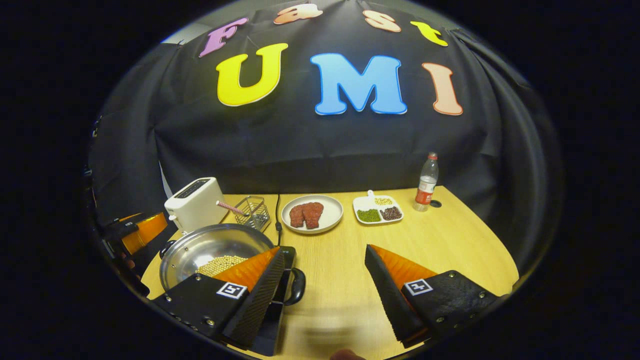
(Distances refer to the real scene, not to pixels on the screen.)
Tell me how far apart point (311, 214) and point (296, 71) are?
0.585 meters

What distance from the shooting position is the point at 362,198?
587 mm

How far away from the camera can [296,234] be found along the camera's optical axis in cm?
45.5

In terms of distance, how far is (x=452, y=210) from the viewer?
453 millimetres

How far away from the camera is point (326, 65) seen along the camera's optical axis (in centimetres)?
43.5

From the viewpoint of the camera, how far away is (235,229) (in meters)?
0.315

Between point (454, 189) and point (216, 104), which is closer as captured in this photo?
point (216, 104)

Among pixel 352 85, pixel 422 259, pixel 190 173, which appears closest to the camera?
pixel 422 259

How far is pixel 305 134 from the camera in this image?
0.566 meters

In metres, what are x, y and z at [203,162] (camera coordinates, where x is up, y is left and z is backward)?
(0.112, 0.532, -0.586)

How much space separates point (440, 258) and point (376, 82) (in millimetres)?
665

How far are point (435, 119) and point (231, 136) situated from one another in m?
0.846

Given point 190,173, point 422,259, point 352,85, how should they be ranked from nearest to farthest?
point 422,259 < point 352,85 < point 190,173

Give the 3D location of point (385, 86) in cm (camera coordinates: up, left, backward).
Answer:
(40.8, -23.9, -45.6)

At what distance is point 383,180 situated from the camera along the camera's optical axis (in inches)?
25.01

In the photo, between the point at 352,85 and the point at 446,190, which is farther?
the point at 446,190

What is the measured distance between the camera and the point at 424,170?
17.51 inches

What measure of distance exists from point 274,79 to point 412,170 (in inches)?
27.04

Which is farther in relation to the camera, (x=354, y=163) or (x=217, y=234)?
(x=354, y=163)

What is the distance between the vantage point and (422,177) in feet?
1.502

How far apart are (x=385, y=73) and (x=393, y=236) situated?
63.8cm

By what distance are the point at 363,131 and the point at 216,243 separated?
611 mm

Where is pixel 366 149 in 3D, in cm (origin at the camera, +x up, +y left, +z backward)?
(14.9, -17.4, -57.9)
